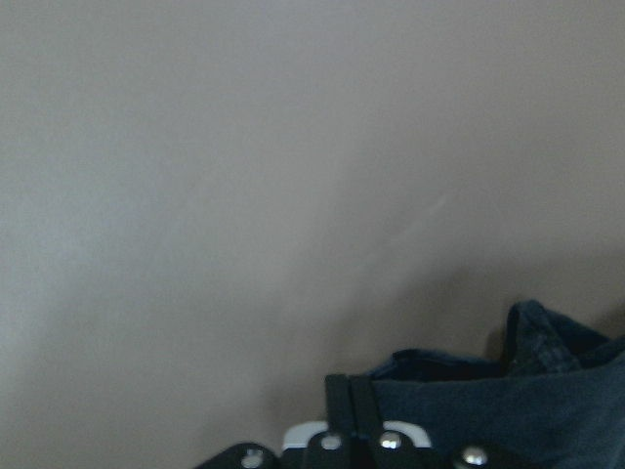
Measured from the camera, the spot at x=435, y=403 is 144mm away.
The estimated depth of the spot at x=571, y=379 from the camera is 145mm.
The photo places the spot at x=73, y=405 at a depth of 156mm.
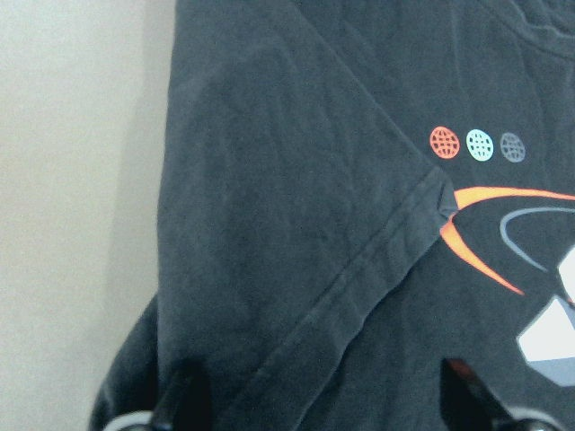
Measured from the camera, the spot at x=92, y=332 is 156mm away.
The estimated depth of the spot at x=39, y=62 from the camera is 188mm.
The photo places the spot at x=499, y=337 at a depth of 232mm.
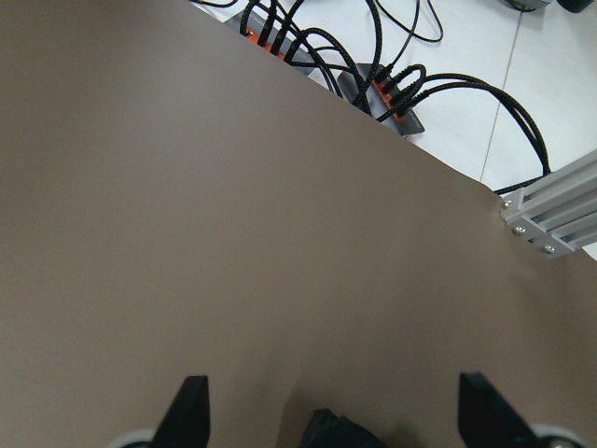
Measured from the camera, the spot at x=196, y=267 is 275mm away.
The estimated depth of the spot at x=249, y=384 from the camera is 257mm.
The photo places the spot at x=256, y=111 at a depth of 335mm.
